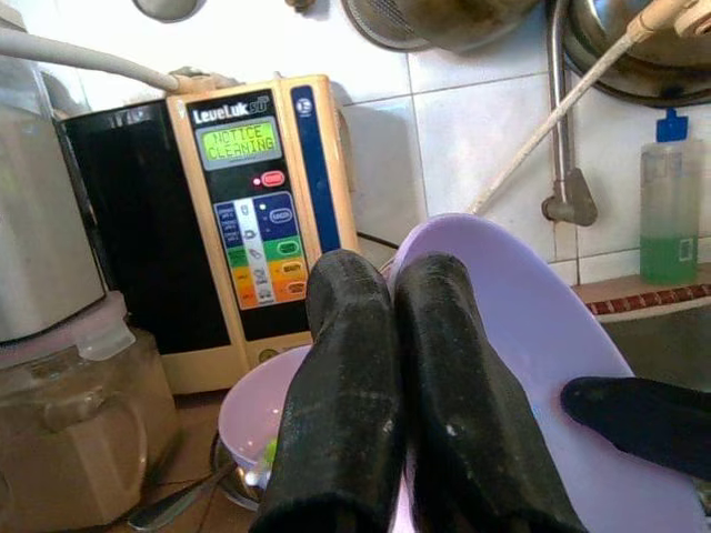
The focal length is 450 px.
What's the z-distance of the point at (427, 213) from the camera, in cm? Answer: 56.6 cm
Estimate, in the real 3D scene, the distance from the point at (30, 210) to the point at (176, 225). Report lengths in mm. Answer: 121 mm
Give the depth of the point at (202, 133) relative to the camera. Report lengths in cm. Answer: 37.4 cm
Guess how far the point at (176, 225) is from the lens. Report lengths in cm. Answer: 39.2 cm
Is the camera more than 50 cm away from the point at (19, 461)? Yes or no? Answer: No
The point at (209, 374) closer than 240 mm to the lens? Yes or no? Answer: No
